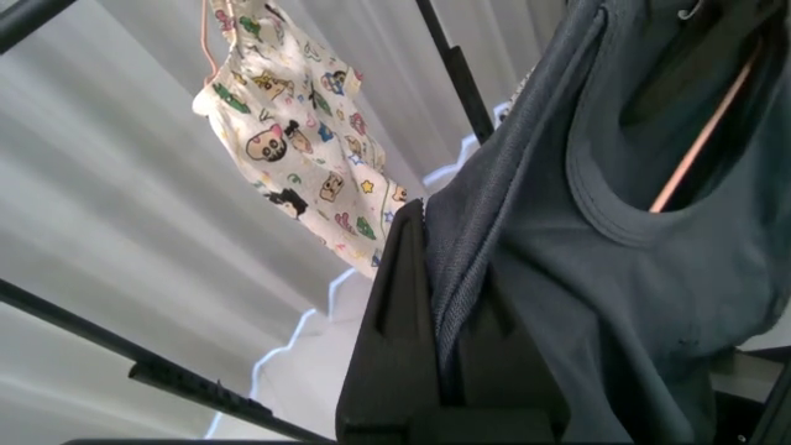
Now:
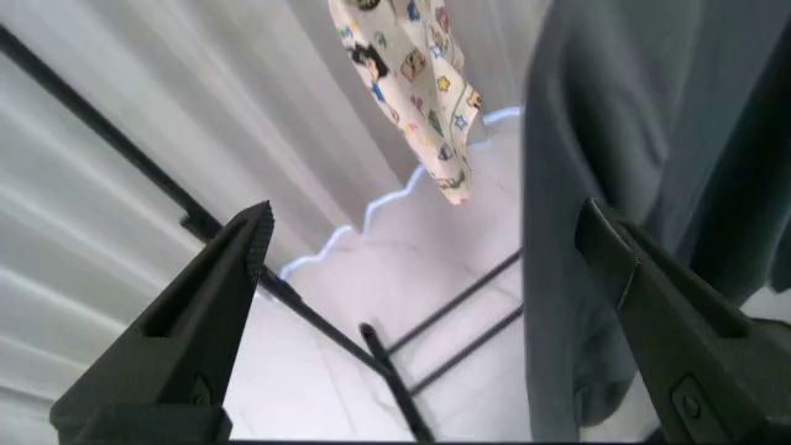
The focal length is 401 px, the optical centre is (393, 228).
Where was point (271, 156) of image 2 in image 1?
[222, 259]
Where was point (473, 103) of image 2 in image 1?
[399, 197]
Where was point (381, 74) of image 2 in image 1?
[299, 212]
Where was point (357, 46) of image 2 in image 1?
[272, 193]
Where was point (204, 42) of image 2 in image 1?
[138, 167]
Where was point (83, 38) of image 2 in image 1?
[10, 189]
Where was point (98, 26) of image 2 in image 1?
[25, 174]
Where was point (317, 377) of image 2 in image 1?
out of view
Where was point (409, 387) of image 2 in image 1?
out of view
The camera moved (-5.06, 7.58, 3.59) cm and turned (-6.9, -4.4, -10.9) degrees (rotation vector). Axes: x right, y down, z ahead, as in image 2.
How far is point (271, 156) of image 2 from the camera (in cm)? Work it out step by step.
In image 1: (222, 259)
Lens distortion: small
With the camera's turn undone = (222, 259) rotated by (6.9, 4.4, 10.9) degrees = (259, 182)
Parallax in y = 182 - 156 = 26 px
Pixels from centre = 182 - 228 = -46 px
Depth = (focal length * move down - pixels from centre * move ahead) / parallax = (401 * 7.58 - (-46) * 3.59) / 26 = (3039.58 - (-165.14)) / 26 = 3204.72 / 26 = 123.3 cm
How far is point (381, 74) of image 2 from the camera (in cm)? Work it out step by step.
In image 1: (299, 212)
Lens distortion: small
With the camera's turn undone = (299, 212) rotated by (6.9, 4.4, 10.9) degrees = (339, 149)
Parallax in y = 149 - 74 = 75 px
Pixels from centre = 149 - 228 = -79 px
Depth = (focal length * move down - pixels from centre * move ahead) / parallax = (401 * 7.58 - (-79) * 3.59) / 75 = (3039.58 - (-283.61)) / 75 = 3323.19 / 75 = 44.3 cm
